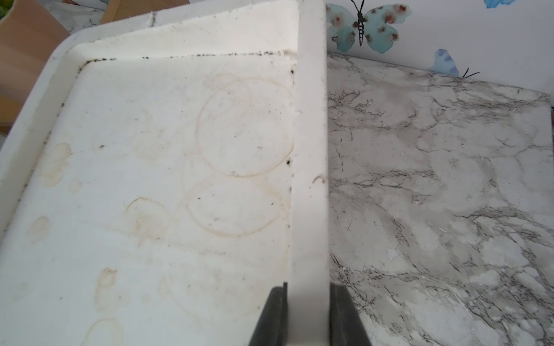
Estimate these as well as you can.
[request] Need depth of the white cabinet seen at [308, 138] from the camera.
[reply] Estimated at 10.2 cm.
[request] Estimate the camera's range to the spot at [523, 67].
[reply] 33.7 cm from the camera.
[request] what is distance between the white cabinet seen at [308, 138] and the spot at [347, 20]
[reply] I'd say 39.0 cm.
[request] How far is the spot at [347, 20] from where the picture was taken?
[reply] Its depth is about 39.7 cm.
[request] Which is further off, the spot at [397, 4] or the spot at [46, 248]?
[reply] My answer is the spot at [397, 4].
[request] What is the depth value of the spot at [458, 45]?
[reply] Roughly 35.3 cm.
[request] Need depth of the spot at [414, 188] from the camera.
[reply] About 34.7 cm.
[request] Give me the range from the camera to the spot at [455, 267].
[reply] 30.7 cm.
